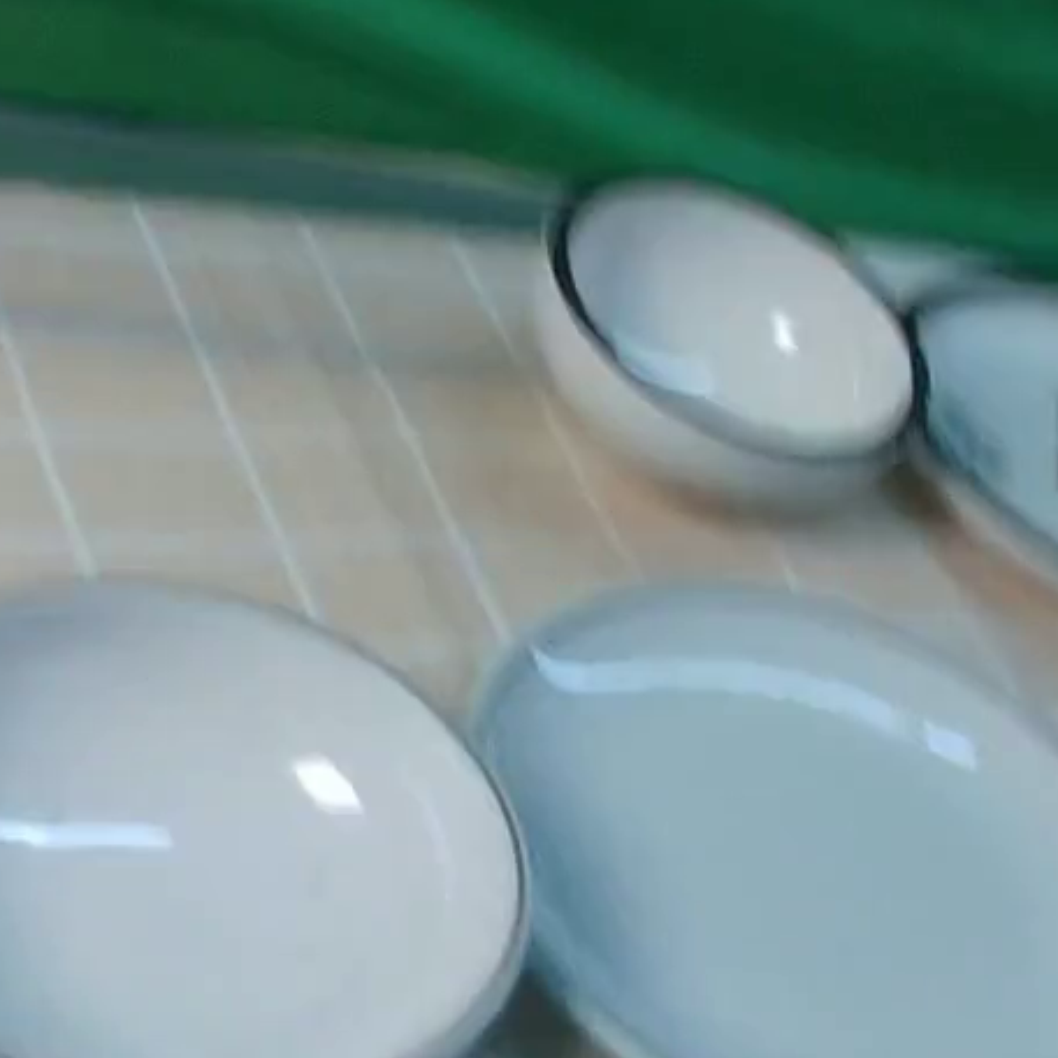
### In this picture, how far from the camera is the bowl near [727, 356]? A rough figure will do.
23 in

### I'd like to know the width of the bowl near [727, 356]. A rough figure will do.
4 in

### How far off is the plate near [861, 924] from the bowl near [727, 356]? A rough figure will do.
8 in

